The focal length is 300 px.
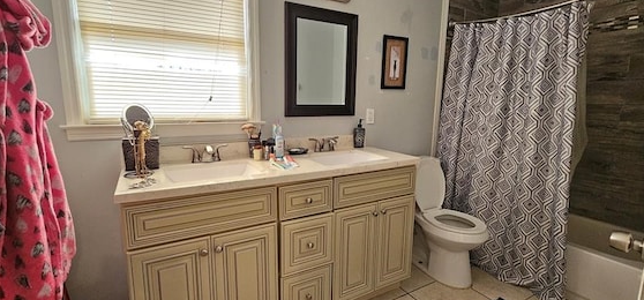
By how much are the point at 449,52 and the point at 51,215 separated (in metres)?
2.63

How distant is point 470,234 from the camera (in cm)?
194

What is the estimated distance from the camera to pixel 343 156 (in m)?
2.07

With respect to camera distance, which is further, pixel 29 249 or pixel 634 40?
pixel 634 40

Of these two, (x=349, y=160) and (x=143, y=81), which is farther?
(x=349, y=160)

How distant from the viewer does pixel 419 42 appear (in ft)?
7.84

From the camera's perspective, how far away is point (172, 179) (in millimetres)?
1518

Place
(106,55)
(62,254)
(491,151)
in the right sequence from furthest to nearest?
(491,151) → (106,55) → (62,254)

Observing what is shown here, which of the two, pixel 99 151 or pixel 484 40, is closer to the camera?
pixel 99 151

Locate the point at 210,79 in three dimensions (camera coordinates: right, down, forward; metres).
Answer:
(-0.64, -0.41, 1.75)

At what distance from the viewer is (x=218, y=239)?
1.34 metres

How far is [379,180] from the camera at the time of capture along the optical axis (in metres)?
1.76

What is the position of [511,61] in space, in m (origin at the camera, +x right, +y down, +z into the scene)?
(1.30, -0.61, 2.09)

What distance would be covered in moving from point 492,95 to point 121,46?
233 cm

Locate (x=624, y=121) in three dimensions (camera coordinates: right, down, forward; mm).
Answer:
(2090, -196, 2109)

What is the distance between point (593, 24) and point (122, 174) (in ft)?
10.4

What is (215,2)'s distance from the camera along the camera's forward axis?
1695 mm

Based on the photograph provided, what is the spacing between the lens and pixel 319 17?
6.38 ft

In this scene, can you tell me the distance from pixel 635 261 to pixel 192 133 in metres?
2.65

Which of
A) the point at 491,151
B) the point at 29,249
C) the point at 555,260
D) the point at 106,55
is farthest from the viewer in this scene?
the point at 491,151

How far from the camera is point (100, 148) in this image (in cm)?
152

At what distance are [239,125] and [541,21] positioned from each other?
1979mm

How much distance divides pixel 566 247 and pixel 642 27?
152 cm
